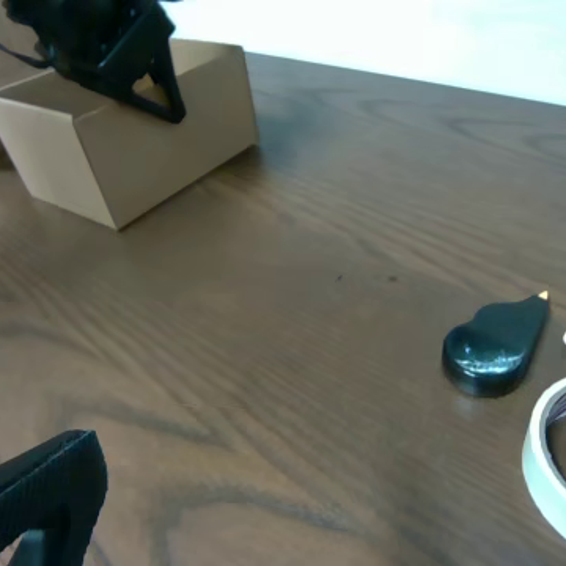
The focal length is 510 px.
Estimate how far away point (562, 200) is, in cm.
43.1
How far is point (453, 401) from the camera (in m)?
0.283
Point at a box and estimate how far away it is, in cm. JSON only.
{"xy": [104, 159], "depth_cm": 39.9}
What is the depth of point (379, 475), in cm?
25.3
